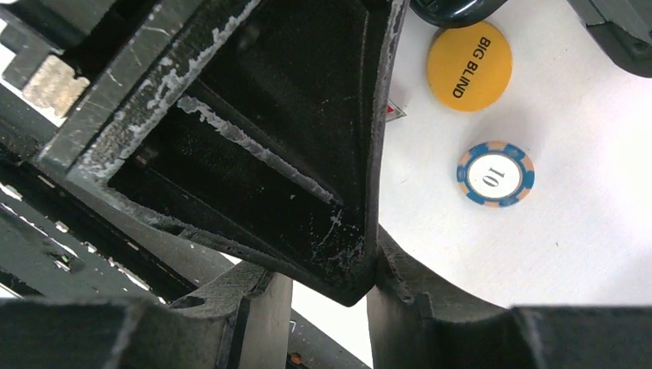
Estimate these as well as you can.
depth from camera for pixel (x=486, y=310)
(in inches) 2.5
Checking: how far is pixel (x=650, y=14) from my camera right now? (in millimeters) 158
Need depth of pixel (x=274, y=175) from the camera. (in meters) 0.084
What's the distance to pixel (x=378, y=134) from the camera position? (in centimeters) 8.5
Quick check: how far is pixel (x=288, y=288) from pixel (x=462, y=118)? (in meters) 0.138
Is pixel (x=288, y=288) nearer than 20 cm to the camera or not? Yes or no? yes
